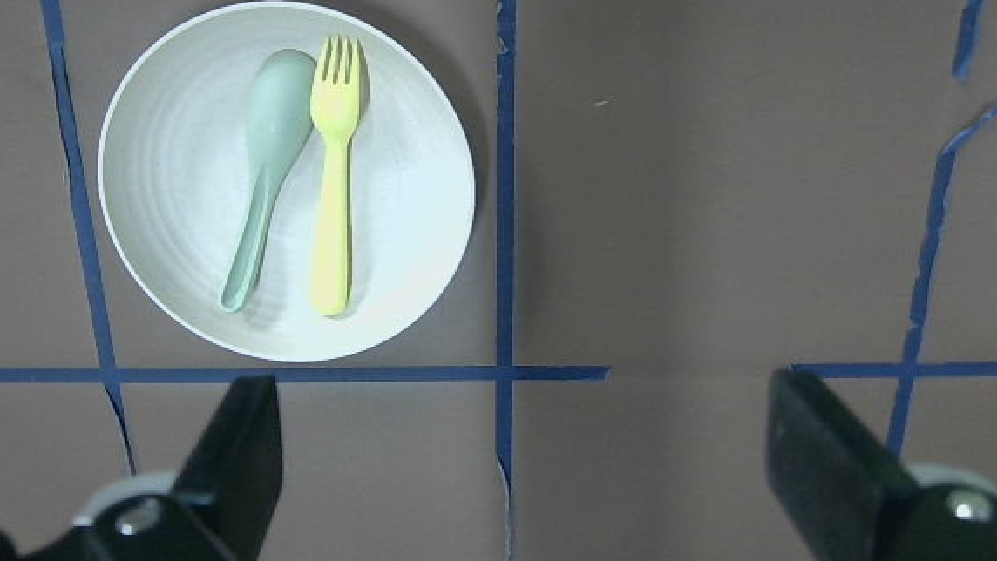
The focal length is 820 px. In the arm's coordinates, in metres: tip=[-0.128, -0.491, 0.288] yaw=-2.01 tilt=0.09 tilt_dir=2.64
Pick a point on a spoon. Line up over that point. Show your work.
Spoon: pixel (281, 86)
Where the gripper would land: (499, 100)
Gap right in the image ≈ -0.113 m
Gap up in the image ≈ 0.013 m
Image right, in the arm's axes = (cos(yaw), sin(yaw)) = (cos(-2.01), sin(-2.01)) = (-0.425, -0.905)
Image up, in the arm's axes = (-sin(yaw), cos(yaw)) = (0.905, -0.425)
Move = gap right × image right + gap up × image up = -0.113 × (-0.425, -0.905) + 0.013 × (0.905, -0.425) = (0.060, 0.097) m
Target = tip + move = (-0.128, -0.491) + (0.060, 0.097) = (-0.068, -0.394) m
Length of the move = √(0.060² + 0.097²) = 0.114 m
Lined up to begin with (within 0.02 m)? 0.114 ≥ 0.02, so no
